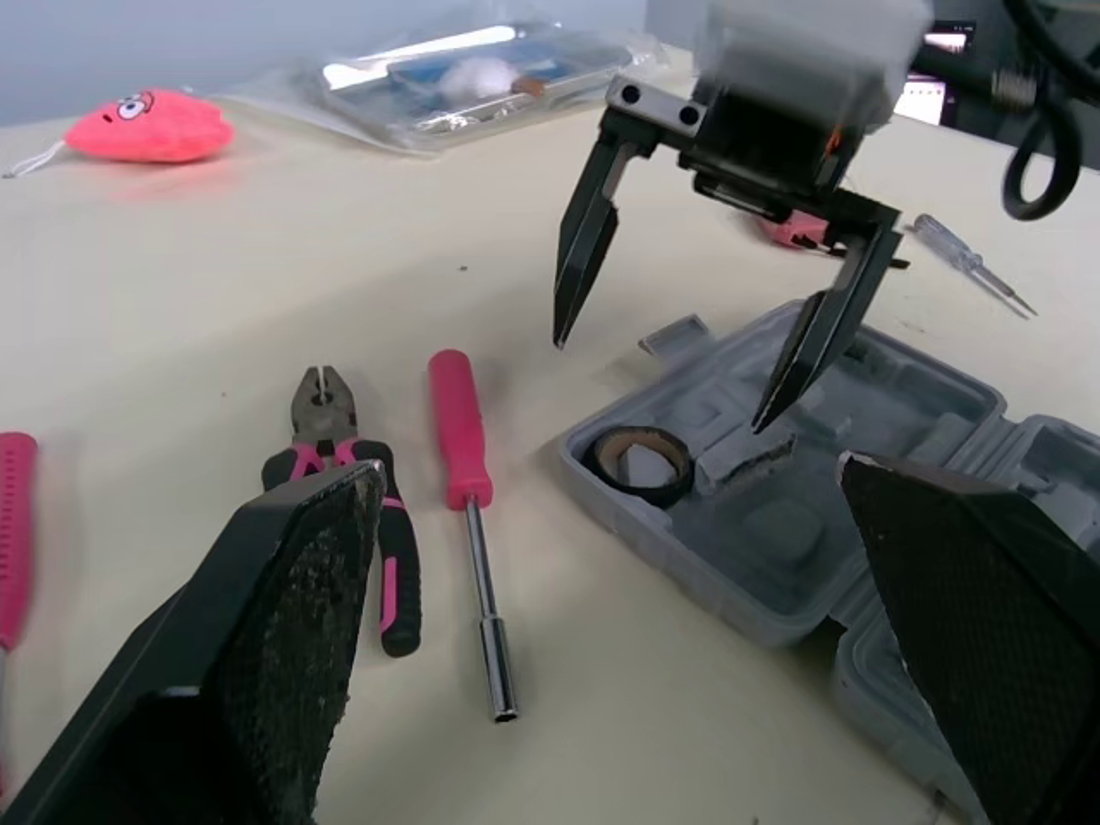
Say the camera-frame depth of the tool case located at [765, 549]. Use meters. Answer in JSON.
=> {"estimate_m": 0.247}
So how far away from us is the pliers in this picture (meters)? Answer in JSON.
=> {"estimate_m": 0.282}
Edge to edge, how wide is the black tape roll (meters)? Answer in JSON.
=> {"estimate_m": 0.042}
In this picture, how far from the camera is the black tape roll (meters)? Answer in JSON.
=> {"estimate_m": 0.282}
